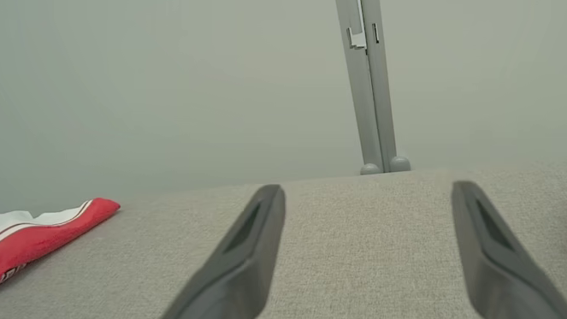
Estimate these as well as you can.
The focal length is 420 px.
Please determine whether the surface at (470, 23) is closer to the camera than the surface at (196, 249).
no
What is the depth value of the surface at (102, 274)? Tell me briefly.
Roughly 42 cm.
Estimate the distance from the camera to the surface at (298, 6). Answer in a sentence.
Its depth is about 71 cm.
